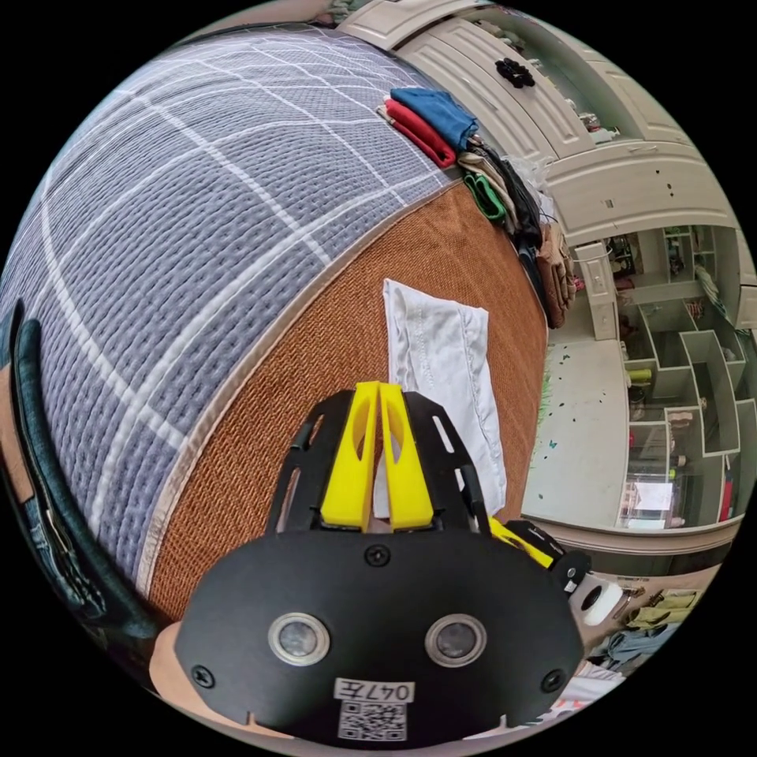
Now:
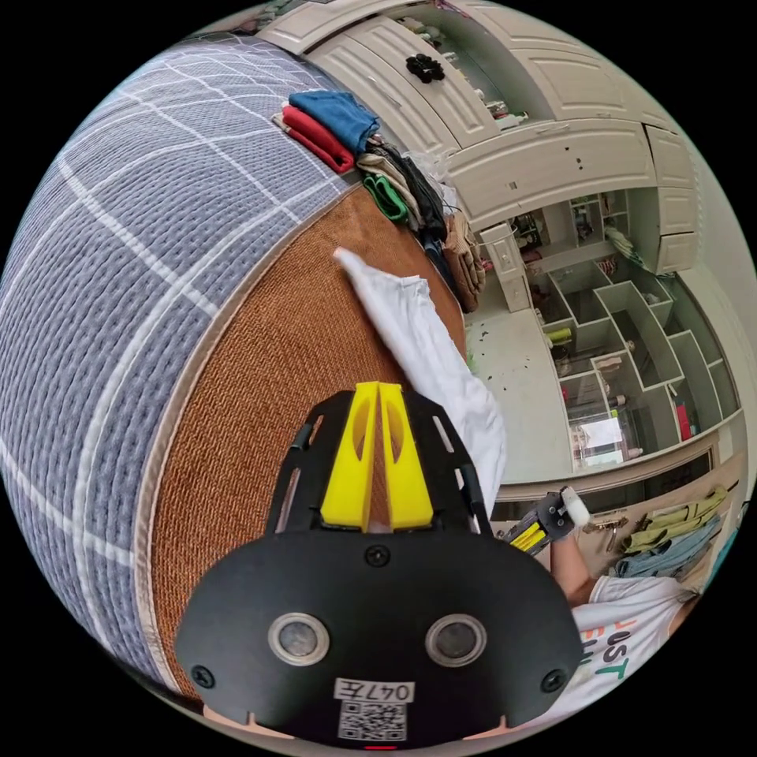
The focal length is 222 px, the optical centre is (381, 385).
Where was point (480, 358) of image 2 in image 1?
[557, 382]
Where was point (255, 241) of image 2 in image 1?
[367, 213]
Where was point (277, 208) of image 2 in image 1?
[387, 190]
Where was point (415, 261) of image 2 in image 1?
[508, 263]
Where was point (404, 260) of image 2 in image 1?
[498, 260]
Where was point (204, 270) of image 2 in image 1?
[323, 226]
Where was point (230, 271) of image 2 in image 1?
[344, 233]
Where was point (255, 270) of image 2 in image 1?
[366, 236]
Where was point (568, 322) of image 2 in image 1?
[651, 363]
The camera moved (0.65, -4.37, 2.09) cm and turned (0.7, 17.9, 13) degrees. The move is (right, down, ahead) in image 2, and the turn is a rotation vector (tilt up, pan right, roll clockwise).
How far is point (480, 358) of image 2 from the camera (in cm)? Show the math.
Same point in image 1: (557, 382)
Lens distortion: too large to triangulate
Estimated depth ≈ 215.7 cm
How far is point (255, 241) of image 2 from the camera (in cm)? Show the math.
Same point in image 1: (367, 213)
Lens distortion: too large to triangulate
Estimated depth ≈ 23.2 cm
